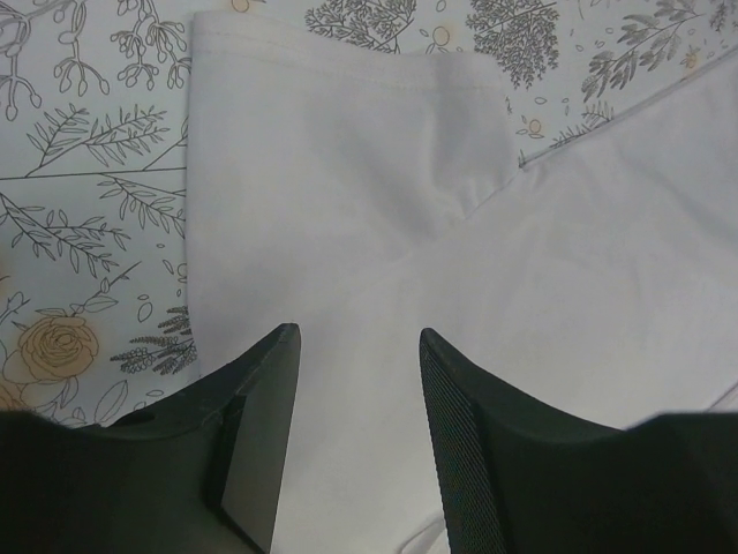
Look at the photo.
Of the two, the spot at pixel <149, 510> and the white t-shirt at <555, 300>, which one is farther back?
Answer:
the white t-shirt at <555, 300>
At what distance from the camera does the spot at pixel <572, 22> appear?
Answer:
246 millimeters
Compare the depth of the spot at pixel <68, 347> and the spot at pixel <428, 233>; which is closer to the camera?
Answer:
the spot at pixel <68, 347>
What's the z-distance of the spot at pixel <492, 51> from the camera?
Answer:
230 millimeters
